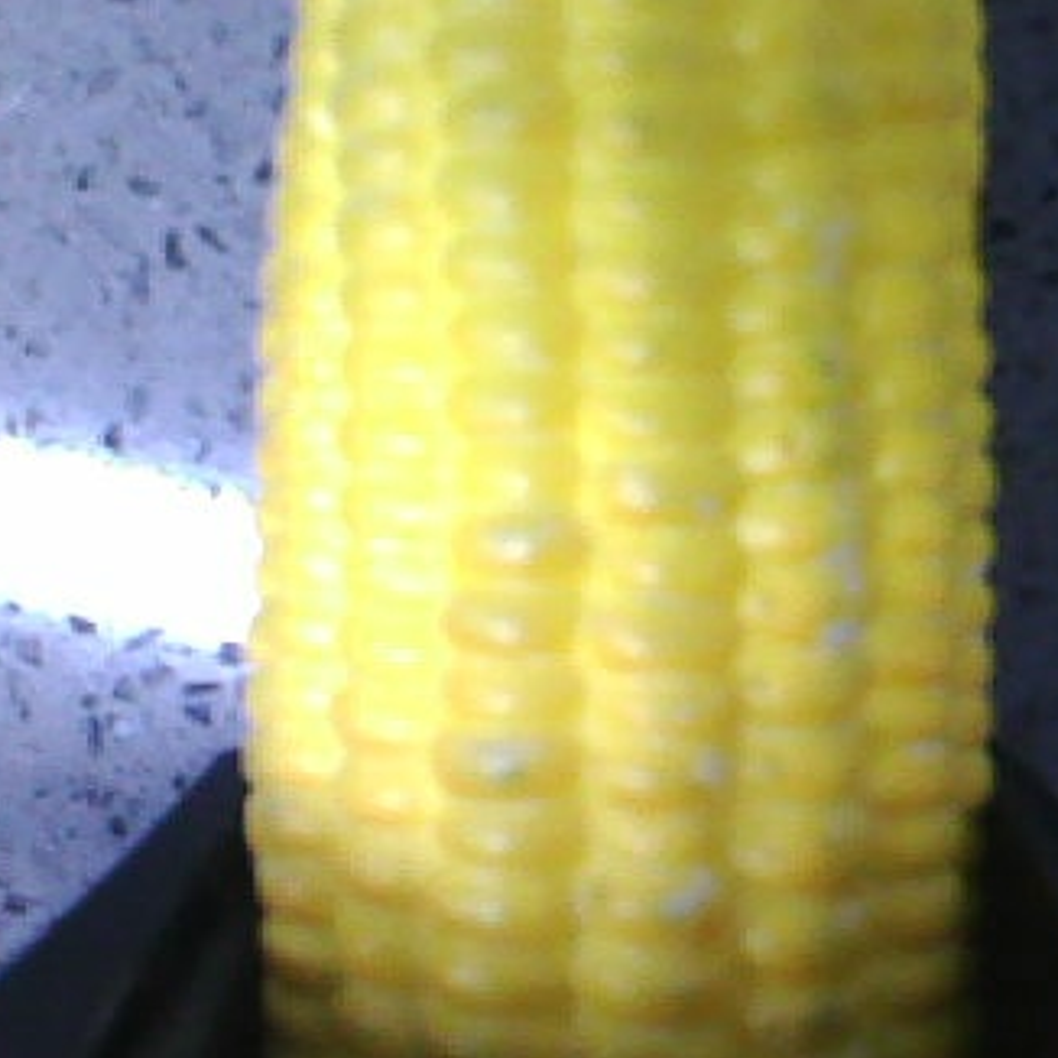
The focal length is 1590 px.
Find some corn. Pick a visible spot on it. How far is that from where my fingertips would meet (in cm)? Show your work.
Where the fingertips would meet: pixel (612, 861), depth ≈ 11.7 cm
Corn: pixel (621, 770), depth ≈ 8.2 cm
Ahead = object depth − fingertip depth = 8.2 − 11.7 = -3.5 cm
Right of the fingertips ≈ 0.0 cm
Down from the fingertips ≈ -1.4 cm
Distance = √(ahead² + right² + down²) = √((-3.5)² + 0.0² + (-1.4)²) = 3.8 cm
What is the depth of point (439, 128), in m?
0.086
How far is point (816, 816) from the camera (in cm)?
8.5
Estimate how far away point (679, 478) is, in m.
0.083
